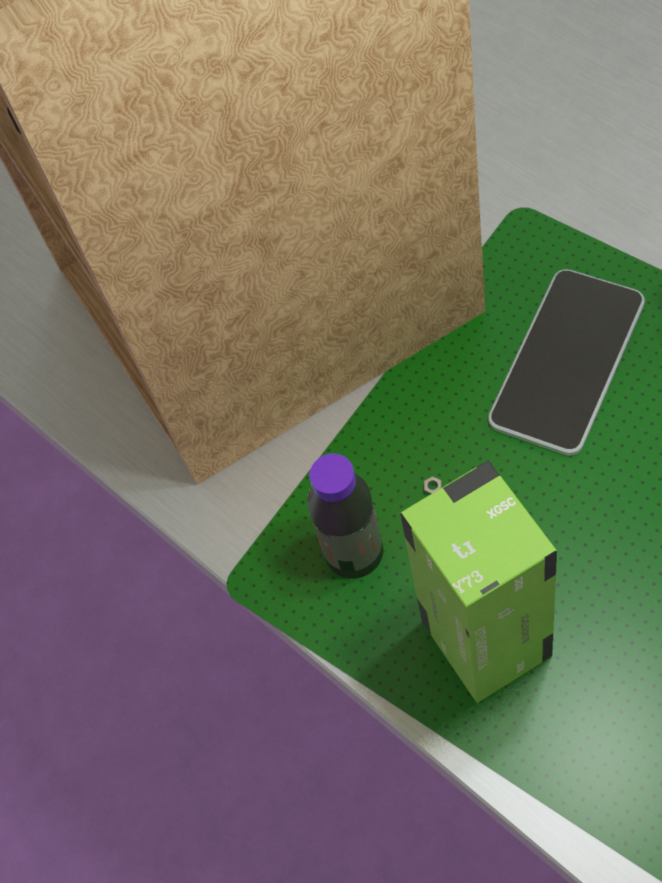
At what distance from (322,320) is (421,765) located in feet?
2.759

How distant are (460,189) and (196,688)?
97.1cm

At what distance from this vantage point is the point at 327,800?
1.669 metres

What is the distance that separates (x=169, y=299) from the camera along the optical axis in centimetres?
88.2

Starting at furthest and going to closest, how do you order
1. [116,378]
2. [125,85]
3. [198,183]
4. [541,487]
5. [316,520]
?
[116,378], [541,487], [316,520], [198,183], [125,85]

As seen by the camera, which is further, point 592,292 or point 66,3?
point 592,292

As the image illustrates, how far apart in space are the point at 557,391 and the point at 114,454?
0.359 meters

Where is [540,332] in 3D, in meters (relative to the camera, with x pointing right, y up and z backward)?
(0.168, 0.088, -1.095)

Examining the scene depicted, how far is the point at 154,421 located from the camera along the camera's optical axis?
1.114 meters

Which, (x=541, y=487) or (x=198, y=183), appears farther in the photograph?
(x=541, y=487)

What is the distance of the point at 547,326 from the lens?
109.7cm

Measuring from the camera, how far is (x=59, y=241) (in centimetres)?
114.8

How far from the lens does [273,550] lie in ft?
3.427

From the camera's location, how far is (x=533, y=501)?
3.398 feet

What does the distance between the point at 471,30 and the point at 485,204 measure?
20.2 centimetres

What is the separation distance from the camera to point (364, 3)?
0.775 metres

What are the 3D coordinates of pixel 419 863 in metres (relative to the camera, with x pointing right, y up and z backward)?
(0.105, -0.502, -1.620)
